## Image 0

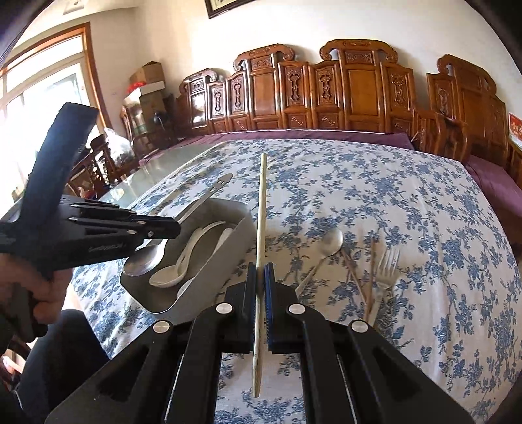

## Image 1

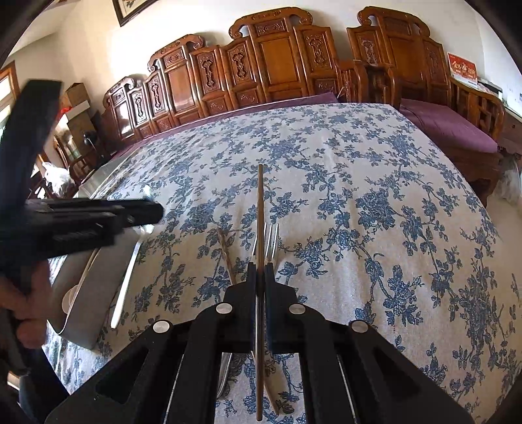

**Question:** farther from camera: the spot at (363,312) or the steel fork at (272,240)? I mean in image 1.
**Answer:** the steel fork at (272,240)

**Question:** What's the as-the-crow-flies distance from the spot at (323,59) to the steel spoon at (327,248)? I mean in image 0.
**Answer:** About 133.0 cm.

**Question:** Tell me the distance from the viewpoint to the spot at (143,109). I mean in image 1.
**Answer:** 127.0 cm or so.

